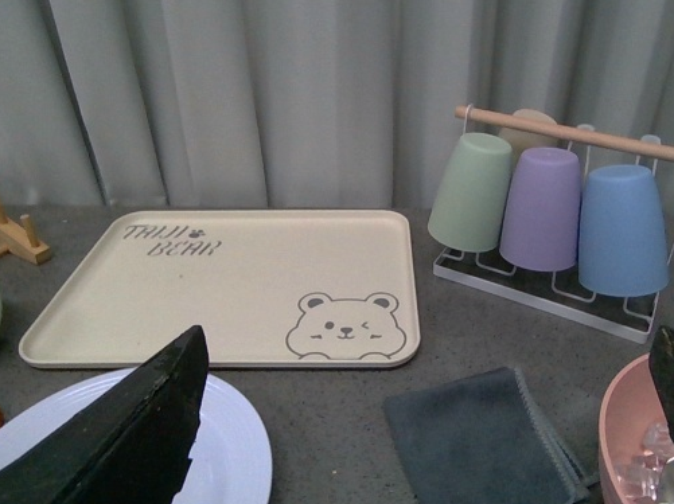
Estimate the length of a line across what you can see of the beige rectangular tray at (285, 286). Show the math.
Actual size ≈ 39.6 cm
Edges: (61, 289), (415, 289)
Apparent size = 415 − 61 = 354 px
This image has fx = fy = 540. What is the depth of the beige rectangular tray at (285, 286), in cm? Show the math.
Distance = focal length × actual size ÷ apparent size = 540 × 39.6 ÷ 354 = 60.4 cm
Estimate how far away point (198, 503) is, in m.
0.37
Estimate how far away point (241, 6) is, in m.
0.63
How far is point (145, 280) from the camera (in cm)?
62.2
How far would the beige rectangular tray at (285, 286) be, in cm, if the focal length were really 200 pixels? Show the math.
Distance = focal length × actual size ÷ apparent size = 200 × 39.6 ÷ 354 = 22.4 cm
